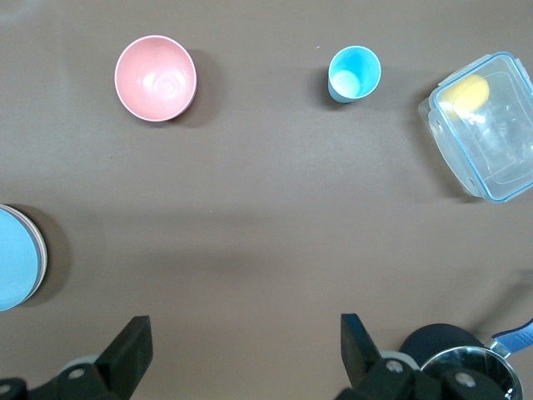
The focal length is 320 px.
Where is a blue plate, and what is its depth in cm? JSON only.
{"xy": [11, 257], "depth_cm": 60.1}
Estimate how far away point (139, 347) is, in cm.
13.6
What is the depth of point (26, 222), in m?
0.58
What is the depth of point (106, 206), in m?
0.60
